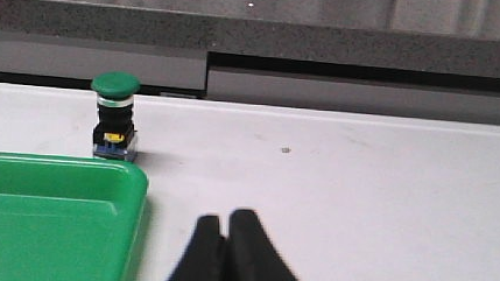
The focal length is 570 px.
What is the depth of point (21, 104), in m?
0.588
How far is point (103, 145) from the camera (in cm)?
48.0
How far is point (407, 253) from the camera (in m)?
0.420
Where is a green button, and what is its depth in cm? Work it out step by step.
Pixel: (111, 84)
Edge pixels: (92, 85), (139, 85)
Size in the image = 139 - 92 = 47 px
True size ≈ 3.7 cm
Depth = focal length · true size / size in the image = 570 · 3.7 / 47 = 44.9 cm
